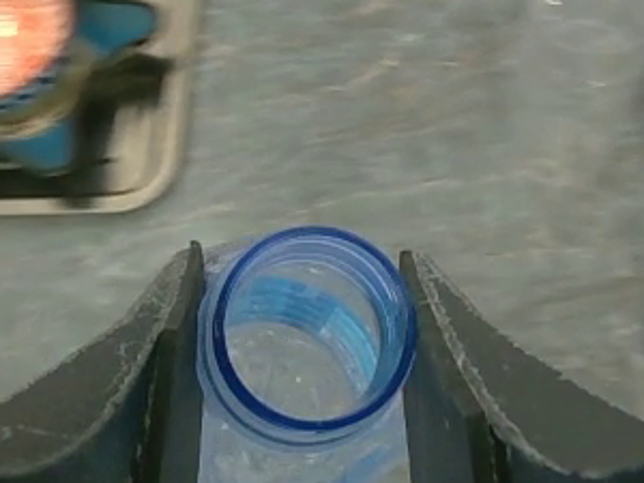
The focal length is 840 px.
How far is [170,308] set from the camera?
118 mm

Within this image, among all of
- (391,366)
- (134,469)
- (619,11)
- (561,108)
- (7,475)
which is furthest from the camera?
(561,108)

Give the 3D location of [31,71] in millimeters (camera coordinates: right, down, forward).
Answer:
(-187, -109, 530)

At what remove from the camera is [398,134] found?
1.811 ft

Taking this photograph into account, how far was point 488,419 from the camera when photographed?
0.081 metres

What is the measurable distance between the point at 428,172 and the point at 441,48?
99 millimetres

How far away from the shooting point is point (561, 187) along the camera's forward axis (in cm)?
52.2

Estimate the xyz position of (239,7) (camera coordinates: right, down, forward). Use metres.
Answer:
(-0.062, -0.175, 0.613)

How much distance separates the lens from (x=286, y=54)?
59.0cm

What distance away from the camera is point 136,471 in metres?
0.084

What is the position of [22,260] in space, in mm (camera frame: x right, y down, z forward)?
(-195, 12, 549)

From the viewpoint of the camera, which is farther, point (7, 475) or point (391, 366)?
point (391, 366)

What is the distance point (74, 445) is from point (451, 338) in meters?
0.052

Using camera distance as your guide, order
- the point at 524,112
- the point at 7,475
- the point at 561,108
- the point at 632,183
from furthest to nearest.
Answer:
the point at 632,183 > the point at 524,112 > the point at 561,108 > the point at 7,475

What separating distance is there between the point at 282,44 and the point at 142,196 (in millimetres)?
150

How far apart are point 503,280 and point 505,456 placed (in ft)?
1.455

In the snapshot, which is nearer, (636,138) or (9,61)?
(636,138)

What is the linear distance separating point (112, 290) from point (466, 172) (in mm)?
236

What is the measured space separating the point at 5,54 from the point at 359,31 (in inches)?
10.05

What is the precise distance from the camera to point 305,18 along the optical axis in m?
0.601

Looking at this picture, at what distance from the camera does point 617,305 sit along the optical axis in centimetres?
48.8

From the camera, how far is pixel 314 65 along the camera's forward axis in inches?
22.97

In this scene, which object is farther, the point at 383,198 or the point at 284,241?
the point at 383,198
